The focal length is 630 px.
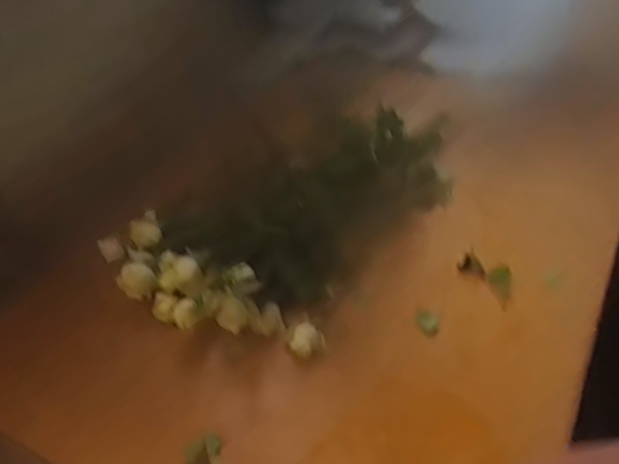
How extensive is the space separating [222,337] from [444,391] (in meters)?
0.29

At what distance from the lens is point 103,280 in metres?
0.94

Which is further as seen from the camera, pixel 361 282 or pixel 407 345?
pixel 361 282

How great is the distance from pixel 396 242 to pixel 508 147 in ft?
0.79

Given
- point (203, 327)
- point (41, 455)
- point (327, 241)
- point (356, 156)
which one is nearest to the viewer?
point (41, 455)

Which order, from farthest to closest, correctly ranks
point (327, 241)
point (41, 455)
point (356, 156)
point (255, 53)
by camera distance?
point (255, 53) > point (356, 156) > point (327, 241) > point (41, 455)

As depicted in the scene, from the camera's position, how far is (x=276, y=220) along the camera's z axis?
89.9 centimetres

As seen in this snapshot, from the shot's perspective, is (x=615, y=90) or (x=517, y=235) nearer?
(x=615, y=90)

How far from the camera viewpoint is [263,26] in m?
1.63

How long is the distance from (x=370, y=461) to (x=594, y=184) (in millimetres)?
468

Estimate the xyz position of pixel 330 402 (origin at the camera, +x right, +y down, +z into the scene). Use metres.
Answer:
(0.026, 0.213, 0.788)

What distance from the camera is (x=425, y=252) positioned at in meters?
0.96

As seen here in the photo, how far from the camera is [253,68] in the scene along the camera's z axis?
160.0 cm

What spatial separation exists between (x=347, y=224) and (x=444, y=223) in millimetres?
153

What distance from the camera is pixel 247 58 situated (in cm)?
164.7

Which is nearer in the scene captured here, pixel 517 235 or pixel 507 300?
pixel 507 300

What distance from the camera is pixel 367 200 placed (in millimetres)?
1020

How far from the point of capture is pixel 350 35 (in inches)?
57.23

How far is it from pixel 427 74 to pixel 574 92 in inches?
18.42

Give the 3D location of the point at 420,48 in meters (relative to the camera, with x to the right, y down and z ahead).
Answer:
(0.230, -0.381, 1.317)

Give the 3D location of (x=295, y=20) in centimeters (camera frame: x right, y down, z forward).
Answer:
(-3.5, -52.2, 155.6)

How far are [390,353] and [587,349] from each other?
0.24 meters

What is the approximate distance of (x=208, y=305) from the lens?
84.8 centimetres
